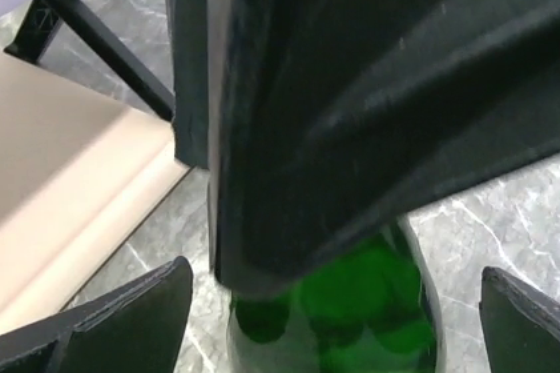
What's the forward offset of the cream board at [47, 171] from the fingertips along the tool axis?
0.199 m.
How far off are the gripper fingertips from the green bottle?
0.027 m.
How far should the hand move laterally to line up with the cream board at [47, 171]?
Left 0.237 m.
